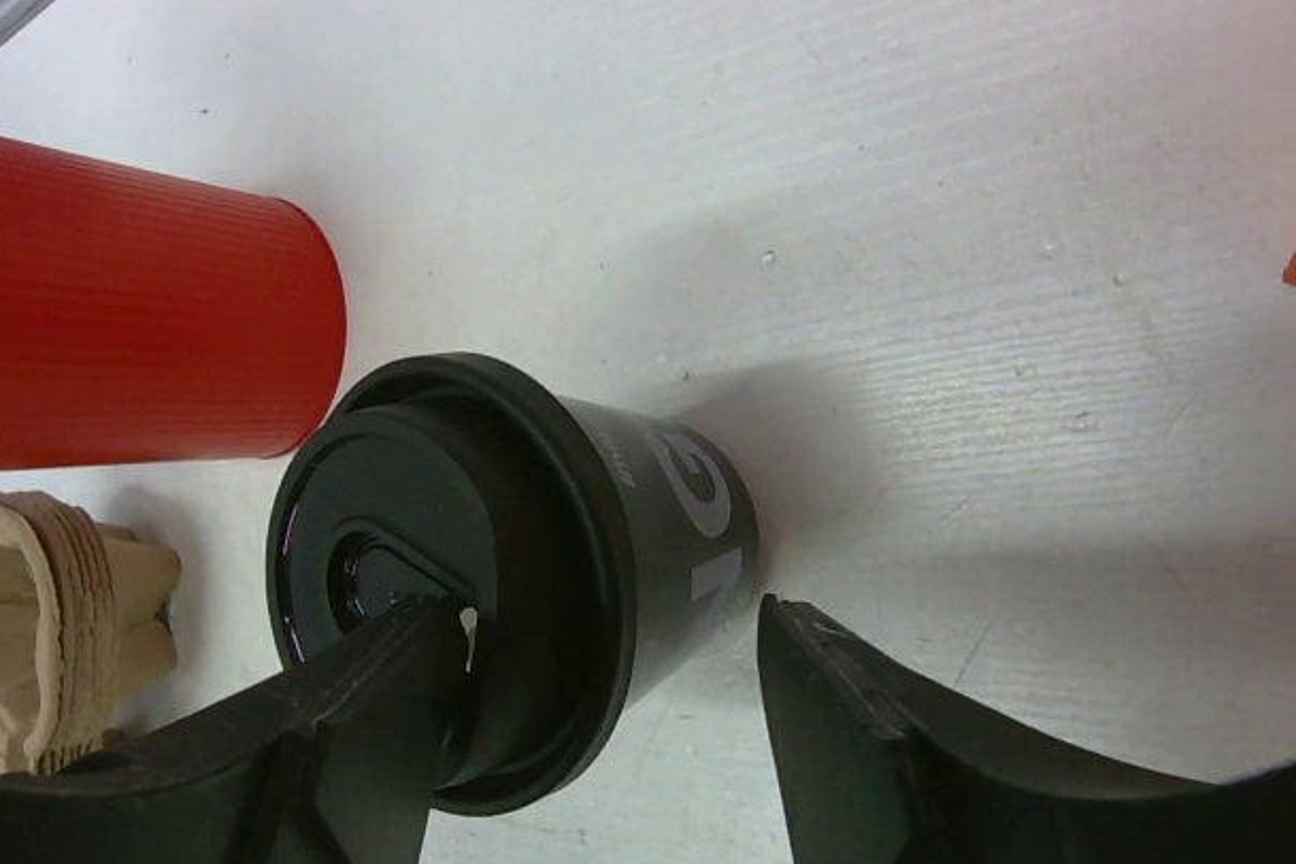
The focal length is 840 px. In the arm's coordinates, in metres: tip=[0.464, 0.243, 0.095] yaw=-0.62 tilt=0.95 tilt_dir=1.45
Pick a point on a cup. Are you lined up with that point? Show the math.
Cup: pixel (584, 530)
Spot straight below the gripper: (594, 581)
Gap right in the picture ≈ 0.004 m
Gap up in the picture ≈ 0.010 m
Picture right, in the arm's axes = (cos(yaw), sin(yaw)) = (cos(-0.62), sin(-0.62)) = (0.814, -0.581)
Picture up, in the arm's axes = (-sin(yaw), cos(yaw)) = (0.581, 0.814)
Move = gap right × picture right + gap up × picture up = 0.004 × (0.814, -0.581) + 0.010 × (0.581, 0.814) = (0.009, 0.006) m
New position = tip + move = (0.464, 0.243) + (0.009, 0.006) = (0.473, 0.249) m
Length of the move = √(0.009² + 0.006²) = 0.011 m
Lined up (within 0.02 m)? 0.011 < 0.02, so yes
